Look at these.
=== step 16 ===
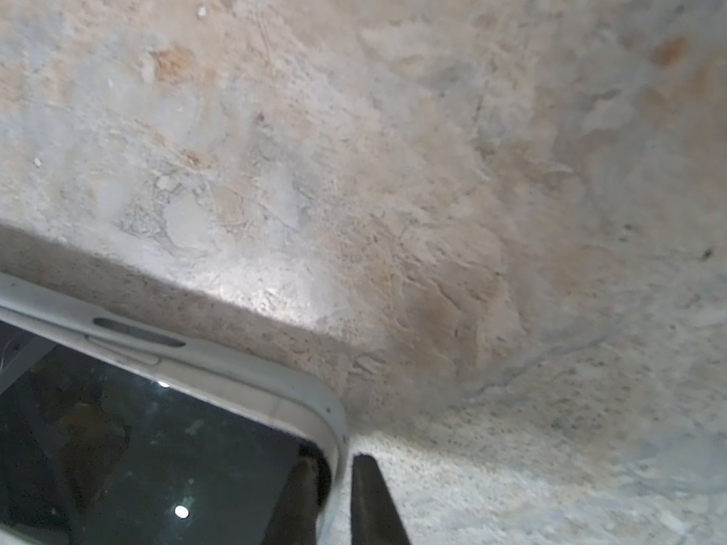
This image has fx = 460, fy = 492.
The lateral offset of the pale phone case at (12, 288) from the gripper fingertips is 7 centimeters to the left.
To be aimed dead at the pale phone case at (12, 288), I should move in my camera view up.
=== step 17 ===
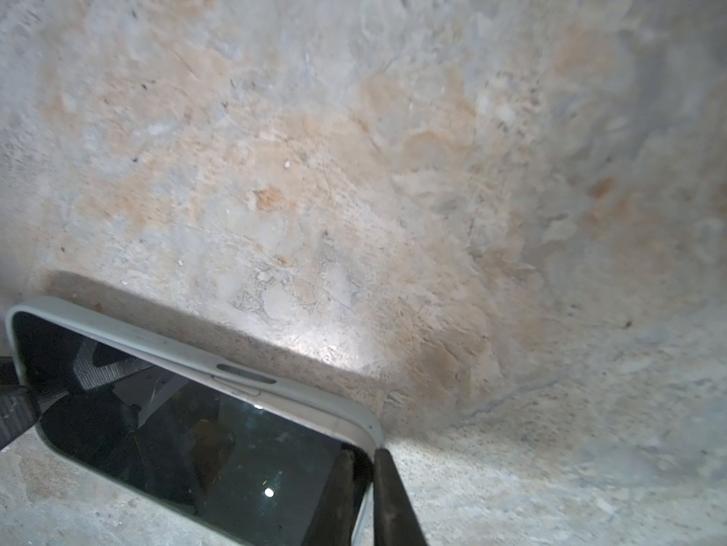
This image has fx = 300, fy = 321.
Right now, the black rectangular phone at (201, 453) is 6 centimeters from the gripper tips.
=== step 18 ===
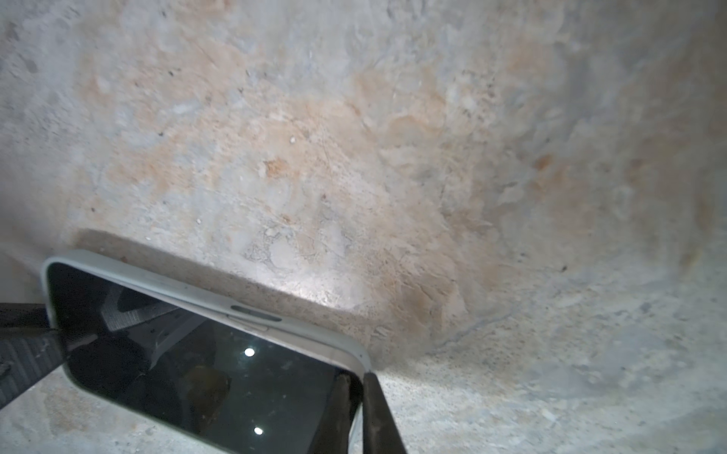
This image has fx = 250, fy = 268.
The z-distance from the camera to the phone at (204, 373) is 11 centimeters.
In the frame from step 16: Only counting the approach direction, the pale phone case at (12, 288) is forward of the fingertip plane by 3 centimeters.
